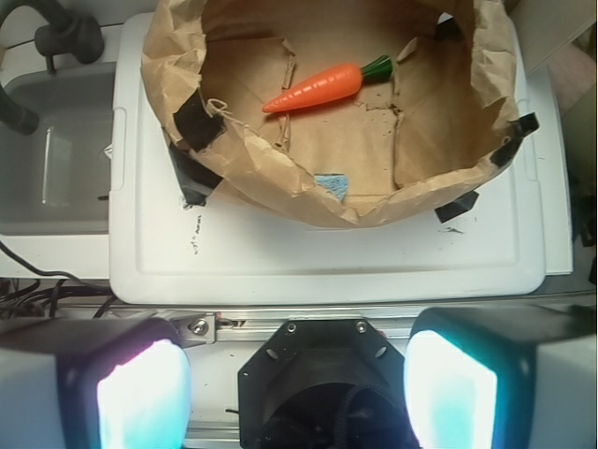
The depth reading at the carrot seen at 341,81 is 10.6 in.
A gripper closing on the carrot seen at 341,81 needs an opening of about 1.0 in.
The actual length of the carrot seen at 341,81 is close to 4.7 in.
